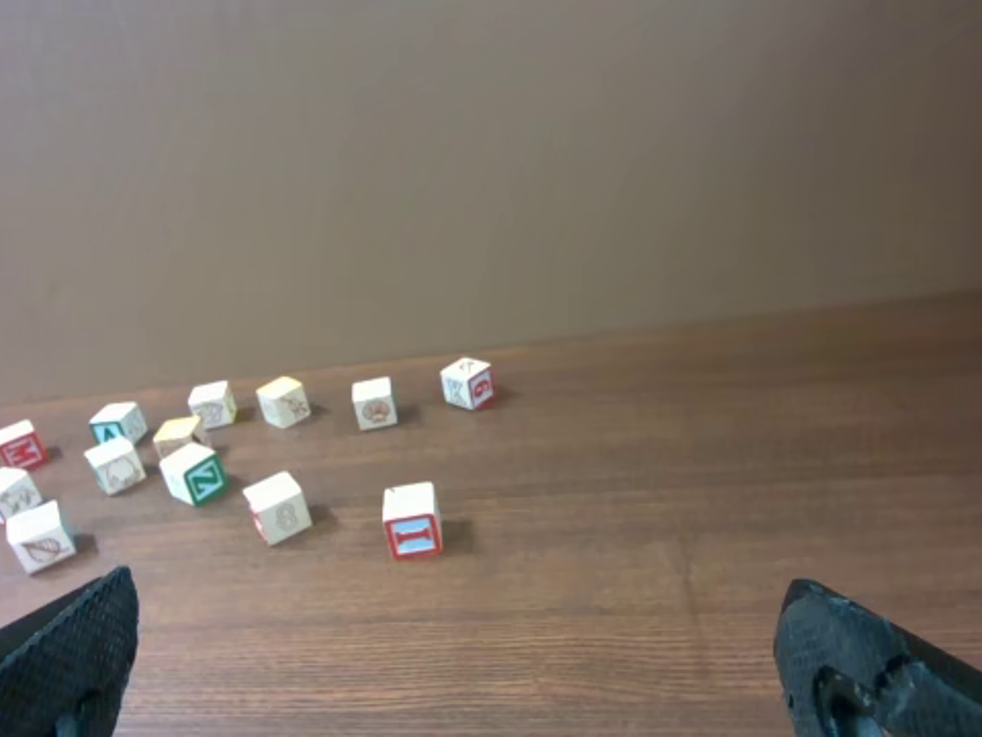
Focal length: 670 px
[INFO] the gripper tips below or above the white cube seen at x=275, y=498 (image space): below
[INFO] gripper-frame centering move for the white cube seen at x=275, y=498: 11.5 cm to the left, then 17.3 cm down
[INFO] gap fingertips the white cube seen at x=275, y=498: 33.8 cm
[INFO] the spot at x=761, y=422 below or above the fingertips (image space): above
